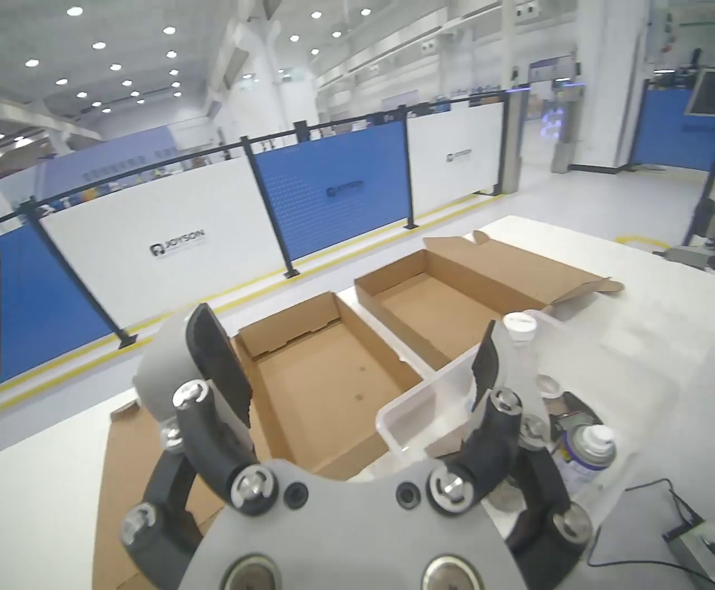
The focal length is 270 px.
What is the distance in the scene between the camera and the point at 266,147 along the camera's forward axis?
2.119m

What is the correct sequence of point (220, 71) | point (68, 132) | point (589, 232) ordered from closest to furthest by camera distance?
point (589, 232), point (68, 132), point (220, 71)

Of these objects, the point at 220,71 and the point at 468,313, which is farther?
the point at 220,71

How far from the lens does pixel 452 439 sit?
35.9cm

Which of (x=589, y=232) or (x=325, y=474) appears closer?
(x=325, y=474)

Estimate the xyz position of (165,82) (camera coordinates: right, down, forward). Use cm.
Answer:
(-222.9, -267.9, 297.1)

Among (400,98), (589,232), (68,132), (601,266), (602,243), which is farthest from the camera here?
(400,98)

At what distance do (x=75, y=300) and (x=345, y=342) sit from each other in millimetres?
2425

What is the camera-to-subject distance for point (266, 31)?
2990 millimetres

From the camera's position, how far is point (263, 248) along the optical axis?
238.1 cm

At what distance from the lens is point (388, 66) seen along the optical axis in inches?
135.66

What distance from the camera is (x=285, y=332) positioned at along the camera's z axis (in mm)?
552

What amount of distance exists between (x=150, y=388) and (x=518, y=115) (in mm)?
3989

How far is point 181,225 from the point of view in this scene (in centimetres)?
199.6

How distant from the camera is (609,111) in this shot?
2949 millimetres

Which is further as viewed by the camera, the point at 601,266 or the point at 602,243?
the point at 602,243

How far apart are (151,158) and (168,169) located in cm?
70.2

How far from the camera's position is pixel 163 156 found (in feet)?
8.171

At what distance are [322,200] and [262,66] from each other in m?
2.258

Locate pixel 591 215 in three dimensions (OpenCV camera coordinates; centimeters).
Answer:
(227.0, -87.0, 241.1)

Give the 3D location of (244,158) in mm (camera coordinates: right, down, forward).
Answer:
(-824, -1134, 2000)

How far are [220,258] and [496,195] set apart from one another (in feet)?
10.499

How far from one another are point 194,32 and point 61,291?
3.257 meters
